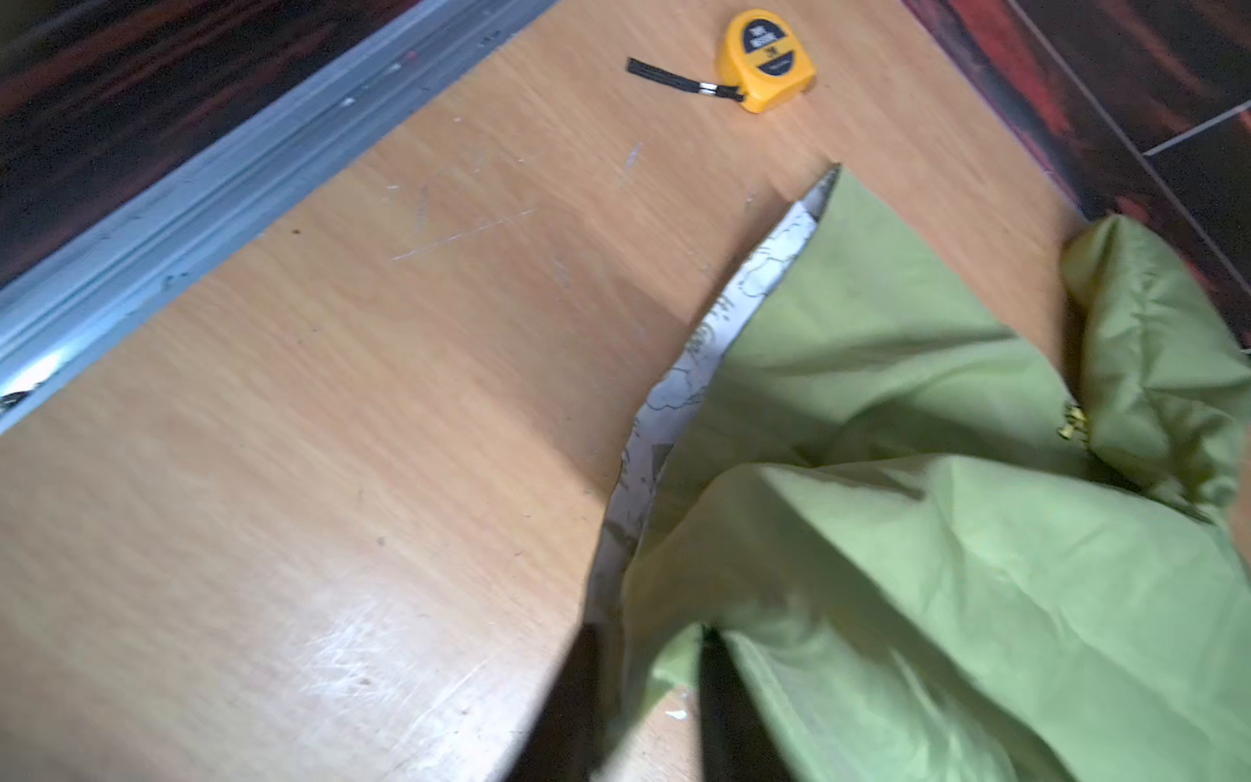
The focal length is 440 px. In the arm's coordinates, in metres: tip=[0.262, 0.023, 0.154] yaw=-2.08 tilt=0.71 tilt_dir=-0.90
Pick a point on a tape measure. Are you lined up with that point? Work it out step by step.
Tape measure: at (766, 69)
Spot straight below the gripper: (553, 553)
Error right in the image ≈ 0.131 m
Error up in the image ≈ 0.294 m
Image right, in the arm's axes = (cos(yaw), sin(yaw)) = (cos(-2.08), sin(-2.08)) = (-0.487, -0.873)
Image up, in the arm's axes = (-sin(yaw), cos(yaw)) = (0.873, -0.487)
Move = error right × image right + error up × image up = 0.131 × (-0.487, -0.873) + 0.294 × (0.873, -0.487) = (0.193, -0.258) m
New position = tip + move = (0.262, 0.023) + (0.193, -0.258) = (0.455, -0.235) m
Distance to move = √(0.193² + (-0.258)²) = 0.322 m
Lined up (within 0.02 m)? 0.322 ≥ 0.02, so no
